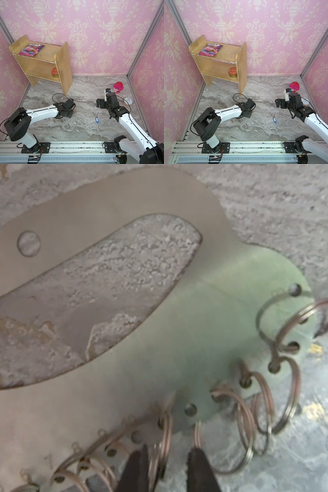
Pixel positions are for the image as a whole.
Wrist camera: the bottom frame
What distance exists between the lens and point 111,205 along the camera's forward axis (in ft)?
0.357

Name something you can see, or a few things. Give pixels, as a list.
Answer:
- keyring (35, 489)

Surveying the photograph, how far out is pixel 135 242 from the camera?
112 millimetres

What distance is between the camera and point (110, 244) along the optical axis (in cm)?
11.3

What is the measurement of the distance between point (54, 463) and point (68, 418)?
1.7cm

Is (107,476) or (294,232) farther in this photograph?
(107,476)

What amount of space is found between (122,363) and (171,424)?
1.01 inches

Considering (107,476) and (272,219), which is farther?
(107,476)

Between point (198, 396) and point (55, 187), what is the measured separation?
0.265 feet

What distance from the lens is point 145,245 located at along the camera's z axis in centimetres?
11.2

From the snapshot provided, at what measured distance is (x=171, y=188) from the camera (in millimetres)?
107

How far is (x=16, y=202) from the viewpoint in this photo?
0.366ft

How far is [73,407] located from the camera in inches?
4.87

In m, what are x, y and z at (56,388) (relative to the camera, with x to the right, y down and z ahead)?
(-0.037, 0.018, 0.123)

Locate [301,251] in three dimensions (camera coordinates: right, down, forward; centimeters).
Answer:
(4.5, -2.4, 10.9)

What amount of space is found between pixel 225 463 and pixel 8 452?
0.076 m

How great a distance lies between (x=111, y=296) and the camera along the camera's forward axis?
11.6 cm
